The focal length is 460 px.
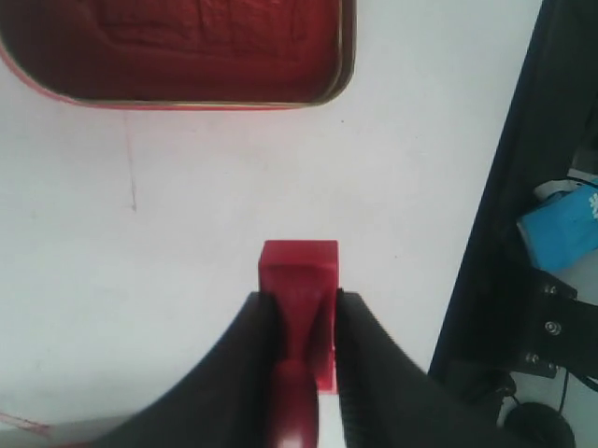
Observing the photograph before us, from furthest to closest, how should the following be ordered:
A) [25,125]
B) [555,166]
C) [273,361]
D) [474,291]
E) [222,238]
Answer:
[555,166] > [474,291] > [222,238] > [25,125] > [273,361]

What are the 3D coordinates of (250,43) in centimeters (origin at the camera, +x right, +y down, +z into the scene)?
(-1.9, -6.4, 18.5)

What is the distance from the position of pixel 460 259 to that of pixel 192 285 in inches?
7.17

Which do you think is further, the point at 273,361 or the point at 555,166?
the point at 555,166

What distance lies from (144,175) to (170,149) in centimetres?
1.4

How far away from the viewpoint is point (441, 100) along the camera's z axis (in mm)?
268

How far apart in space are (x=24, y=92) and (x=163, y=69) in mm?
45

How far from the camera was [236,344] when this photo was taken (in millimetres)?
86

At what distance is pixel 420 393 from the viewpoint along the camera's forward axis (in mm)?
73

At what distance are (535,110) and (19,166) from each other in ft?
1.289

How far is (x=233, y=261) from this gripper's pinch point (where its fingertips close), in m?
0.084

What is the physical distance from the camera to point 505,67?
301 millimetres

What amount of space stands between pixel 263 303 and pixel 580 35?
1.331 ft

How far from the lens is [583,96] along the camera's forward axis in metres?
0.431

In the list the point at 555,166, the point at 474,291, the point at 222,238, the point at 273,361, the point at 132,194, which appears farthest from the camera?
the point at 555,166

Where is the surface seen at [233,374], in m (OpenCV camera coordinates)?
(-0.011, 0.028, 0.076)

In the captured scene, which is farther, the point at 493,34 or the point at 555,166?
the point at 555,166

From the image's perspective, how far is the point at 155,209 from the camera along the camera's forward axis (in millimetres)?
176

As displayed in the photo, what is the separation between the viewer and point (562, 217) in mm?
480

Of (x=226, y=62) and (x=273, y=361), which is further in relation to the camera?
(x=226, y=62)

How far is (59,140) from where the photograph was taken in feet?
0.511

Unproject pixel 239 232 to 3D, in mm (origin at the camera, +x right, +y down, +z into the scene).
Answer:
(-25, 13, 198)

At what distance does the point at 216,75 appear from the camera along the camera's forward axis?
17.8cm

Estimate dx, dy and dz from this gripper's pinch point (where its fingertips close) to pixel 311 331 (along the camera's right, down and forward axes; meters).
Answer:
(0.001, -0.005, -0.023)

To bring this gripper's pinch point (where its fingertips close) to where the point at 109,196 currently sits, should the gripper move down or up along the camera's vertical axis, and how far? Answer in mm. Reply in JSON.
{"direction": "up", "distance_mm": 34}

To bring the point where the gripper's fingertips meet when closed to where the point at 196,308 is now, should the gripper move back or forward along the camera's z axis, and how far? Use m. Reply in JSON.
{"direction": "forward", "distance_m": 0.070}

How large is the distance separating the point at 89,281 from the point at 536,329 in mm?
304
